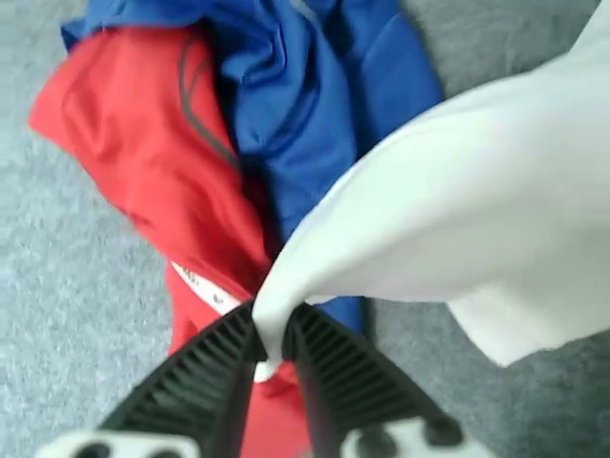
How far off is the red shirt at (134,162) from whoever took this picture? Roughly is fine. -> 20 centimeters
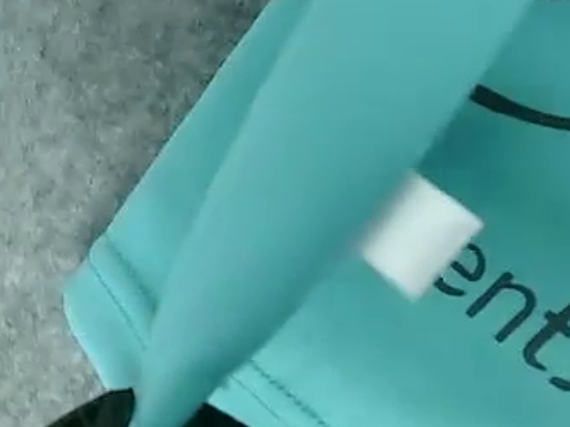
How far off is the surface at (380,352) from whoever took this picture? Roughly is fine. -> 18 centimeters
